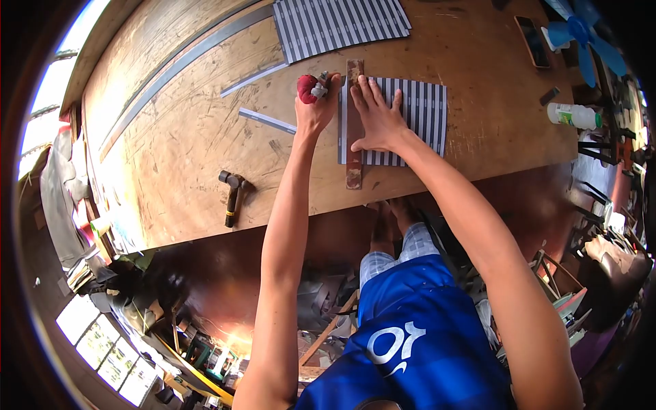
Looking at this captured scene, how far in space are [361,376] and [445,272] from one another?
378 mm

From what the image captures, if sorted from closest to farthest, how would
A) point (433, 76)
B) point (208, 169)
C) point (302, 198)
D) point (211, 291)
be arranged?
point (302, 198) → point (433, 76) → point (208, 169) → point (211, 291)

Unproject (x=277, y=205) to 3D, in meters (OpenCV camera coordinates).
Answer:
(-0.098, 0.000, 0.324)

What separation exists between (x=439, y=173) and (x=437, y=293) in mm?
254

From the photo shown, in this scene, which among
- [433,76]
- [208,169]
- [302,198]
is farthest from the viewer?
[208,169]

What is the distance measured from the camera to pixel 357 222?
4.359 ft

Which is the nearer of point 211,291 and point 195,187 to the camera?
point 195,187

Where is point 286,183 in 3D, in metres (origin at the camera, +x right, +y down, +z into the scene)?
(-0.086, -0.036, 0.331)

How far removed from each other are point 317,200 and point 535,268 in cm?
234.9

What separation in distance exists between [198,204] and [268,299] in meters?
0.464

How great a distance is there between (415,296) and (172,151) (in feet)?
2.511

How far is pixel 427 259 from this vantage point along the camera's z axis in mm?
536

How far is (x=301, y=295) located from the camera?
1500mm

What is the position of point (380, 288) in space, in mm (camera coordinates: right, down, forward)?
(108, 221, 523)

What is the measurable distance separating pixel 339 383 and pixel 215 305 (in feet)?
7.861

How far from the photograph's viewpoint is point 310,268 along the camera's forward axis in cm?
147.4

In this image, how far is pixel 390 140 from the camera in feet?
1.139

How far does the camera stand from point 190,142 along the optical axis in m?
0.475

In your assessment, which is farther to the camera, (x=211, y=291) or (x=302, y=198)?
(x=211, y=291)

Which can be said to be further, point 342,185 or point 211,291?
point 211,291

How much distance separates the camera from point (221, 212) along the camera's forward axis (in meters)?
0.549

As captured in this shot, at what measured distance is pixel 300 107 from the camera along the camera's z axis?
33.5cm

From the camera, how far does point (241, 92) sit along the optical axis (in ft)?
1.382
